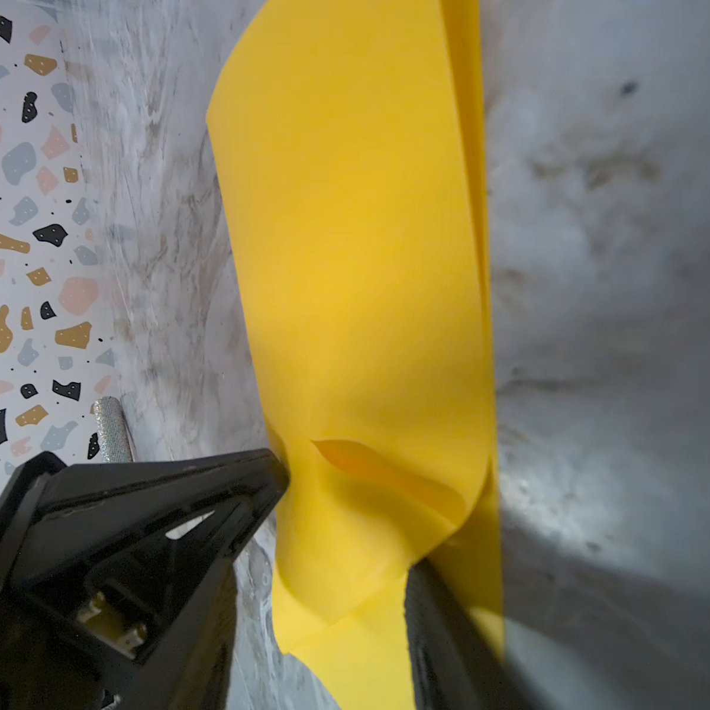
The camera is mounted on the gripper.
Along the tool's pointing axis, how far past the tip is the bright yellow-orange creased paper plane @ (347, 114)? 1.5 in.
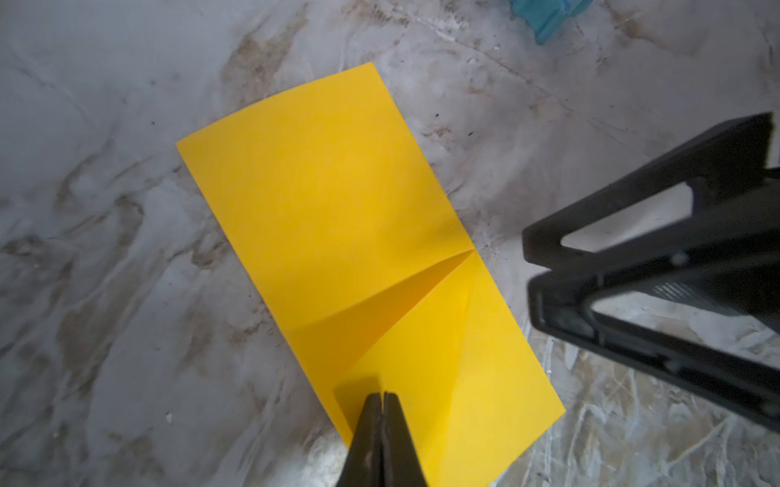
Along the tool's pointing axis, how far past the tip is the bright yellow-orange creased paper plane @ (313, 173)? 2.7 in.
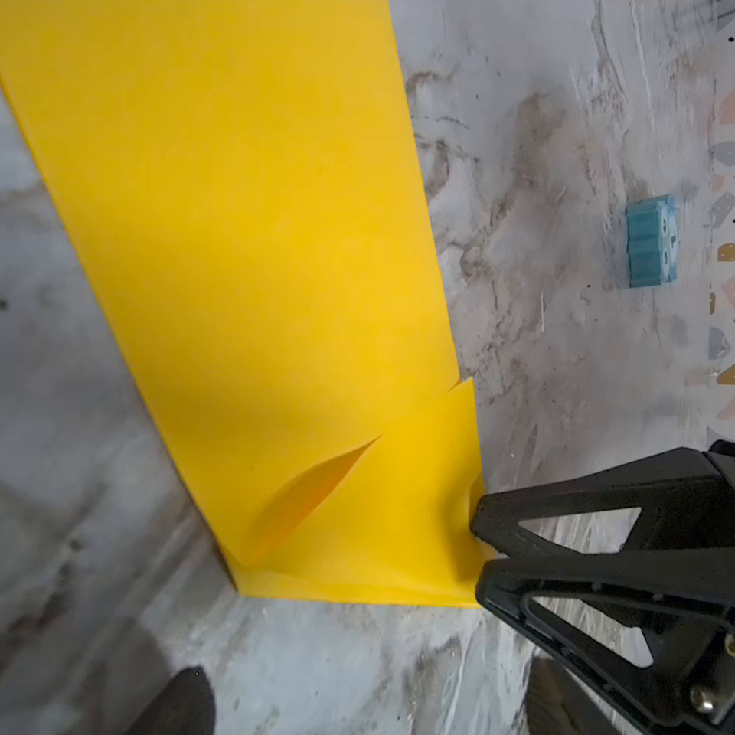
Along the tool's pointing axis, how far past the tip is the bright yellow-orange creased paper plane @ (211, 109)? 2.2 in.
